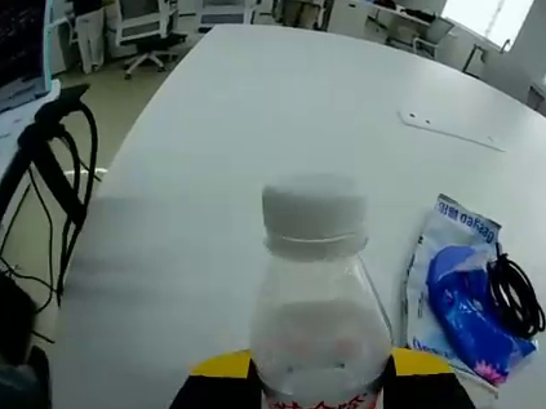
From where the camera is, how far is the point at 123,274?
0.22 meters

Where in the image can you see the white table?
(223, 158)

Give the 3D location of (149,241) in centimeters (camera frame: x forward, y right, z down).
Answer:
(24.8, -12.3, 3.3)

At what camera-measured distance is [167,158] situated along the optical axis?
32.5 centimetres

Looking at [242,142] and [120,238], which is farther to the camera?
[242,142]

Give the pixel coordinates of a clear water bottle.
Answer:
[314,325]

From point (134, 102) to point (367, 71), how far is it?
1.89m

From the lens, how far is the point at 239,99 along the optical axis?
16.74 inches

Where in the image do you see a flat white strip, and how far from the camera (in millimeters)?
(449, 129), 452 millimeters

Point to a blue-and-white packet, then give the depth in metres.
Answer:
(458, 294), 0.203 metres

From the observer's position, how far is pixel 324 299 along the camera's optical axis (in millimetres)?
75

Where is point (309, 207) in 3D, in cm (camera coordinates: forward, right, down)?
(7.0, 0.9, 0.1)

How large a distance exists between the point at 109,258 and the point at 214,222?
0.12 metres

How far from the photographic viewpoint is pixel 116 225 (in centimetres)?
25.7

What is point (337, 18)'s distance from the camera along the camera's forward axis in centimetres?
237.7

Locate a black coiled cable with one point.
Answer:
(516, 294)

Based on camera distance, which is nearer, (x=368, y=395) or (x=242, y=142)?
(x=368, y=395)

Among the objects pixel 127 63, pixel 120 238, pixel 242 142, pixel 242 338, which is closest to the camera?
pixel 242 338

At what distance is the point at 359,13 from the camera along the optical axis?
2.33m

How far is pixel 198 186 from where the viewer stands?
297 millimetres

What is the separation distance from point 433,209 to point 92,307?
39.1 centimetres

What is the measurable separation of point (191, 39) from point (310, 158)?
316.2 cm
